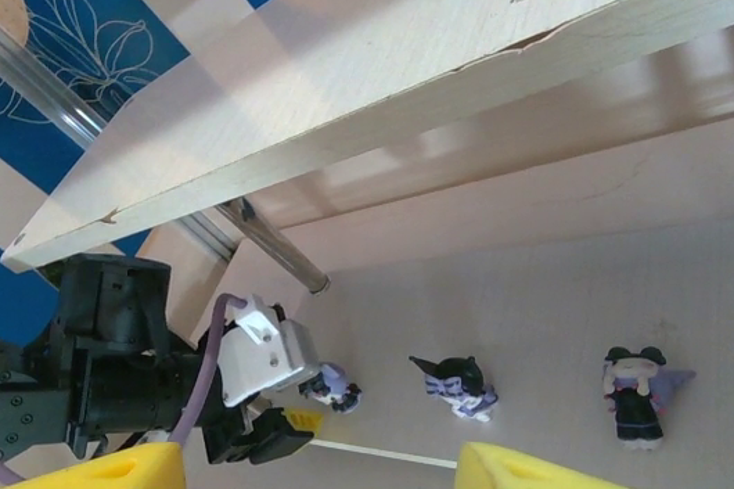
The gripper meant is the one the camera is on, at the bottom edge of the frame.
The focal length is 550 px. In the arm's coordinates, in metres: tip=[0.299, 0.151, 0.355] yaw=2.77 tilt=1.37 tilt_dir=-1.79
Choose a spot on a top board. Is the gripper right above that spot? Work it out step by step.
Top board: pixel (427, 96)
Going straight down, the gripper lands: below the image
Error right in the image ~ 0.039 m
Error up in the image ~ 0.101 m
Image right, in the arm's axes = (cos(yaw), sin(yaw)) = (cos(2.77), sin(2.77)) = (-0.932, 0.363)
Image up, in the arm's axes = (-sin(yaw), cos(yaw)) = (-0.363, -0.932)
Move = error right * image right + error up * image up = 0.039 * (-0.932, 0.363) + 0.101 * (-0.363, -0.932) = (-0.073, -0.080) m
Target = tip + move = (0.299, 0.151) + (-0.073, -0.080) = (0.226, 0.071) m
Length of the move = sqrt((-0.073)**2 + (-0.080)**2) = 0.108 m
Lined up (within 0.02 m)? 0.108 >= 0.02, so no
